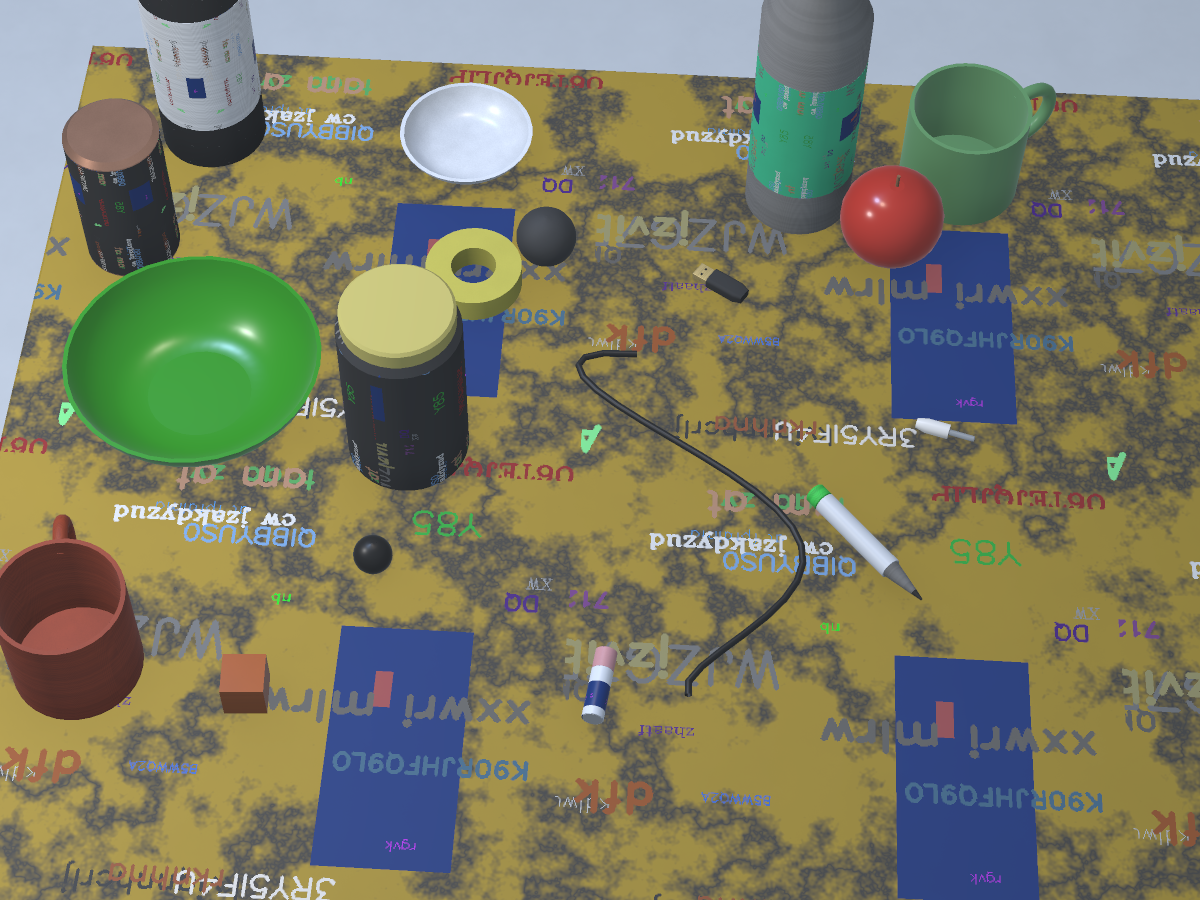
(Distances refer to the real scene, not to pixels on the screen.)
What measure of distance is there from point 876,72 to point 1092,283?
112.3cm

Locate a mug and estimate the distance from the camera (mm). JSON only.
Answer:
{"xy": [972, 124], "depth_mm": 1866}

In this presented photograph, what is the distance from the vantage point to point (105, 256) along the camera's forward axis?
1.78 meters

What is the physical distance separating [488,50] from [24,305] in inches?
24.10

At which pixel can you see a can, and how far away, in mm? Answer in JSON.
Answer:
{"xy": [121, 185], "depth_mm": 1713}

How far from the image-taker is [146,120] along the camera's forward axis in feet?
5.64

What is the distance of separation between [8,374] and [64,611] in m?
1.04

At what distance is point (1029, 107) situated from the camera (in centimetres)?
179.5

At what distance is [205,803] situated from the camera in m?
1.56

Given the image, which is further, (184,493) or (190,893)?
(184,493)

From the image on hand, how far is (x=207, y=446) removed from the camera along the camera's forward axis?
67.27 inches

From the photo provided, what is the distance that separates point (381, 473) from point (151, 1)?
1.196ft

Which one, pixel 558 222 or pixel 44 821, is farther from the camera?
pixel 558 222

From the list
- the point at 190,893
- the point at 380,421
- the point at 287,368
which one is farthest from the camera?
the point at 287,368

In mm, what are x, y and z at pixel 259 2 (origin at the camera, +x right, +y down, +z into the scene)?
(-397, -521, 2934)

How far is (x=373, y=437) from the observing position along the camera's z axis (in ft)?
5.40

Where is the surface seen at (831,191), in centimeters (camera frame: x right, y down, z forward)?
(16.5, -18.4, 179.6)

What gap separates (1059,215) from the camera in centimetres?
184.0

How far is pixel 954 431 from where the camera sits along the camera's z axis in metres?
1.72
